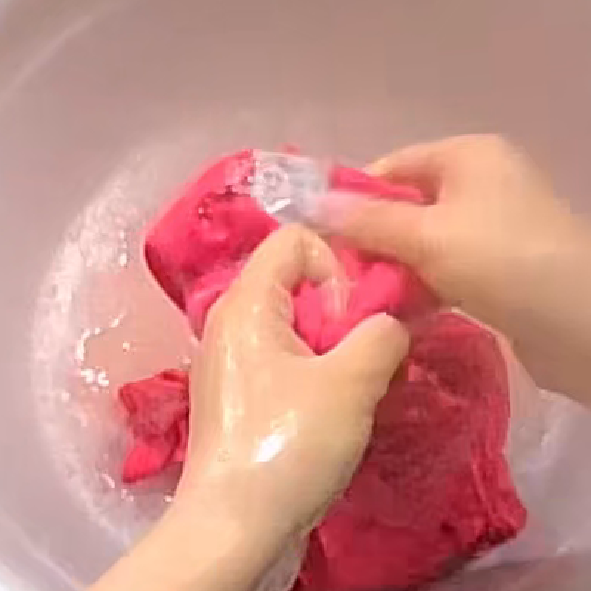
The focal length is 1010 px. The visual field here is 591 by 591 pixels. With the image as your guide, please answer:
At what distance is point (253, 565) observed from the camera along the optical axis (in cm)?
30.3

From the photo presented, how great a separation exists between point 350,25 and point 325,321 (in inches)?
14.13

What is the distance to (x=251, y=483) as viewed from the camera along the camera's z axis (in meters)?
0.307

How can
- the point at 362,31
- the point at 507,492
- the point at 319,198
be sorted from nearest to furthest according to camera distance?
the point at 319,198
the point at 507,492
the point at 362,31

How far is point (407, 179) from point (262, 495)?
14.6 centimetres

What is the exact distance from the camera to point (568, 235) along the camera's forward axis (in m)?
0.324

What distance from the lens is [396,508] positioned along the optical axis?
1.840 ft

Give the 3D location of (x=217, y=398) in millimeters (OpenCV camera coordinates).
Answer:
(-25, 34, 336)

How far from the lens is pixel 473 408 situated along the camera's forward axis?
571 millimetres

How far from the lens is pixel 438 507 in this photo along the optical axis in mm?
565

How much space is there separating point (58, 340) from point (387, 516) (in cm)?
23.8

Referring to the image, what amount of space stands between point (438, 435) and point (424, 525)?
0.051 meters

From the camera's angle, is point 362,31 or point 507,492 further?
point 362,31

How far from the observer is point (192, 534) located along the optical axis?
0.301m

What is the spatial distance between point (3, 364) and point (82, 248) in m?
0.107

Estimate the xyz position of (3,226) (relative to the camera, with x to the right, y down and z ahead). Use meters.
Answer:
(-0.171, -0.040, 0.601)

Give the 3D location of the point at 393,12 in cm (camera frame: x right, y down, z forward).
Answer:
(6.3, -18.0, 65.1)

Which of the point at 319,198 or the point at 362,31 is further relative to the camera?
the point at 362,31

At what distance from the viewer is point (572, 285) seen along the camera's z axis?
31.7 cm

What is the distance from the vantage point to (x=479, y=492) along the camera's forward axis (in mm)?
570

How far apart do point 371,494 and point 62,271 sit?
253 millimetres

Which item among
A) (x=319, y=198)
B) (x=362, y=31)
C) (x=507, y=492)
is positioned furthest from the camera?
(x=362, y=31)
